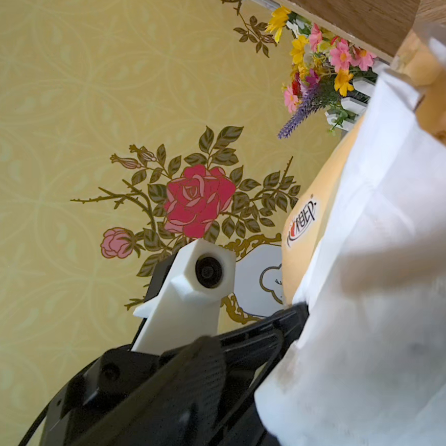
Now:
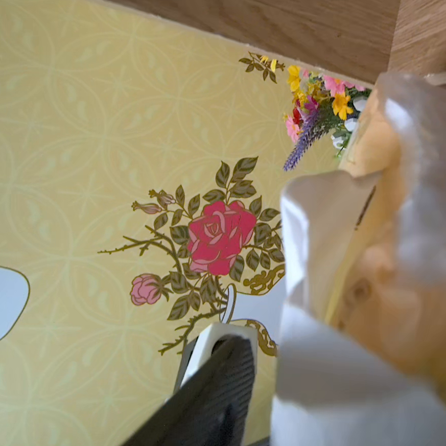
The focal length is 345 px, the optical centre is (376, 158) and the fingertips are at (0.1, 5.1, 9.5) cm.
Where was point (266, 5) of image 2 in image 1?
out of view
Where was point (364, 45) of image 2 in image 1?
[389, 21]
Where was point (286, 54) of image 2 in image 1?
[325, 17]
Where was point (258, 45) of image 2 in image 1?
[303, 5]
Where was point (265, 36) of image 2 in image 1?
out of view
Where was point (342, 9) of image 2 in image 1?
out of view
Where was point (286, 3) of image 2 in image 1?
out of view
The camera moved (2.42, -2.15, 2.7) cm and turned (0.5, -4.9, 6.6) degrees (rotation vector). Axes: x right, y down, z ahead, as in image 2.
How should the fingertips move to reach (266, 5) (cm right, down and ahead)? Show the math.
Match in image 1: out of view, so can't triangulate
Depth ~ 16.6 cm
Right of the camera ~ -5.3 cm
Down from the camera ~ -6.9 cm
Offset = (right, down, depth) - fingertips = (-5.3, -6.9, 16.6) - (0.1, 5.1, 9.5) = (-5.4, -12.0, 7.1) cm
Is that point where the fingertips would close? no
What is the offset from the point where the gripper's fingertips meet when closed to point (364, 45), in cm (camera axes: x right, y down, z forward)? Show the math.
Match in image 1: (389, 21)
Lens distortion: small
Without the rotation = (389, 21) rotated by (-0.5, 4.9, -6.6) degrees = (403, 22)
Disparity in x = 403 - 364 = 39 px
Pixels from centre = 403 - 376 = 27 px
Depth = (focal length * move right - pixels from centre * move ahead) / disparity = (345 * 2.42 - 27 * 2.7) / 39 = (834.9 - 72.9) / 39 = 762 / 39 = 19.5 cm
Right of the camera ~ -0.7 cm
Down from the camera ~ -6.0 cm
Offset = (right, down, depth) - fingertips = (-0.7, -6.0, 19.5) - (0.1, 5.1, 9.5) = (-0.8, -11.1, 10.0) cm
Is that point where the fingertips would close? no
